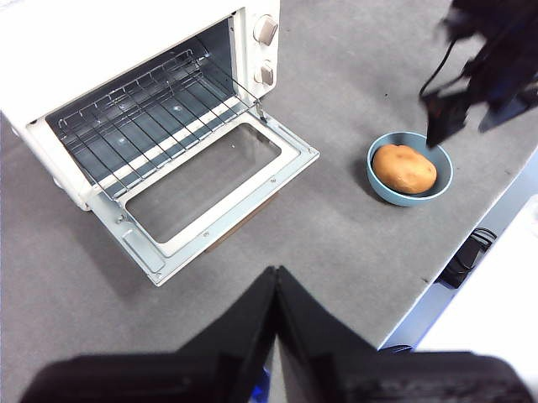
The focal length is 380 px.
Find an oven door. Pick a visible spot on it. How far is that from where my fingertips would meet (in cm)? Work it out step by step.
Where the fingertips would meet: at (278, 293), depth ≈ 12.3 cm
Oven door: at (289, 164), depth ≈ 55.1 cm
Forward = object depth - fingertip depth = 55.1 - 12.3 = 42.8 cm
Right of the fingertips ≈ 2.0 cm
Down from the fingertips ≈ -8.5 cm
Straight-line distance = √(forward² + right² + down²) = √(42.8² + 2.0² + (-8.5)²) = 43.7 cm
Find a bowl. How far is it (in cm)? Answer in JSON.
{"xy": [443, 172], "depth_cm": 55.2}
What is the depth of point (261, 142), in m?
0.628
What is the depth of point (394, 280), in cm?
51.6
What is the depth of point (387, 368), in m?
0.054
